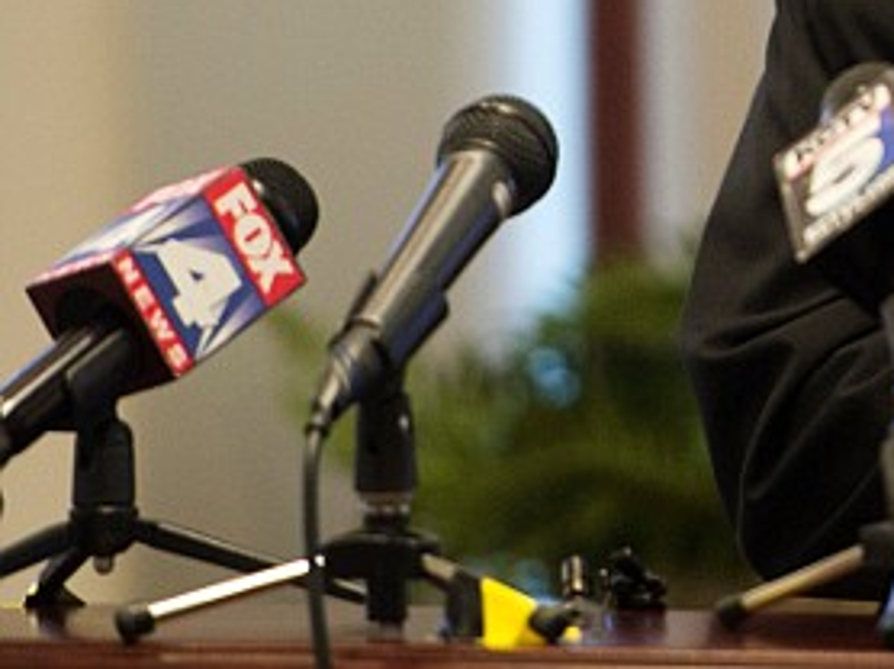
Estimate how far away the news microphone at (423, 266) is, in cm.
498.1
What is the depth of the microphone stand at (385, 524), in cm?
499.0
